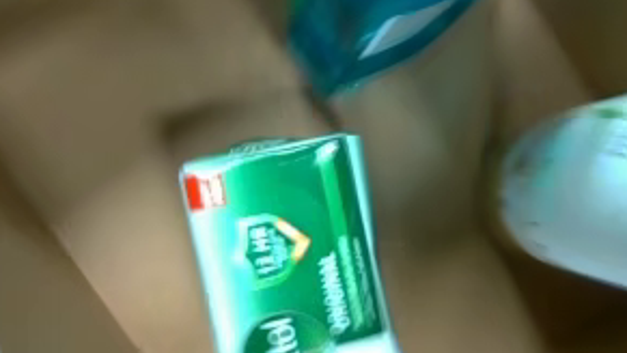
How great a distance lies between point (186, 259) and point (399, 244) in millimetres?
73

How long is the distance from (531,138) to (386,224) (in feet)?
0.19

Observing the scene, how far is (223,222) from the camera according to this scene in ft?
0.69

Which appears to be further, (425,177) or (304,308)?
(425,177)

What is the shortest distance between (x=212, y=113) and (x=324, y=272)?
0.224ft

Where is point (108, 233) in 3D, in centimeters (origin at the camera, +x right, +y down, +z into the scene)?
(-6.7, 1.9, 23.4)

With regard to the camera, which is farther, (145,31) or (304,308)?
(145,31)

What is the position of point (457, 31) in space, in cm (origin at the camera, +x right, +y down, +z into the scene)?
(5.1, -5.1, 24.6)

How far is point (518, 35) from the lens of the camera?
0.812ft

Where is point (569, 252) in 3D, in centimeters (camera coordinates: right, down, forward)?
(6.4, 1.9, 17.2)

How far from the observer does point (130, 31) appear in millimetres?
235

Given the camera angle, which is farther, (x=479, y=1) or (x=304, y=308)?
(x=479, y=1)

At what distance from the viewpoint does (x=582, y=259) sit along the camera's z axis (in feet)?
0.55

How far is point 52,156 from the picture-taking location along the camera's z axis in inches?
9.15

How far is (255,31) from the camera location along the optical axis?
0.24 meters

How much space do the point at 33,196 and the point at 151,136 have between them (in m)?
0.04

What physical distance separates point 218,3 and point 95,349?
0.12 meters

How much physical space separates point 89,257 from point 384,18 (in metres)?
0.14

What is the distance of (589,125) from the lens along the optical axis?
0.578ft

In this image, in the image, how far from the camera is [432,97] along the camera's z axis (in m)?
0.24

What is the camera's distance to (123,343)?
22.6 cm
